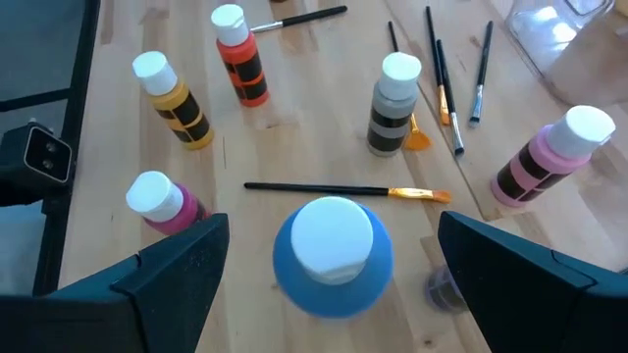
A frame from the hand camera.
My fingers vs the white cap at (332, 228): how far apart, left to right?
Answer: left: 0.4 cm
Estimate the straight-line distance from the gripper tips to the brush at (404, 192).
Answer: 18.1 cm
What is the projected distance from the fingertips to the pink bottle at (556, 152) along the approach direction?
Answer: 9.8 cm
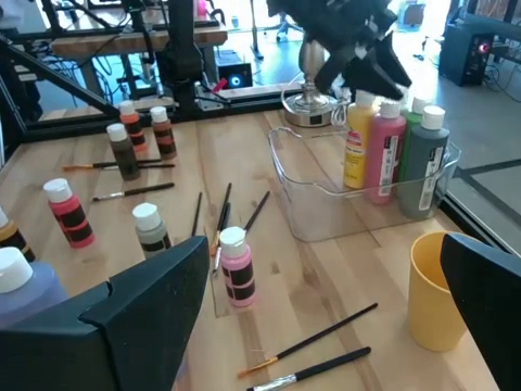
My fingers vs the white cap at (2, 267): how far apart, left to right?
Answer: left: 22.2 cm
Estimate the straight-line distance from the gripper tips to the yellow paint bottle at (361, 110).
Answer: 44.7 cm
What is the projected distance from the fingertips to the white cap at (2, 267) along the approach direction?
Answer: 11.7 cm
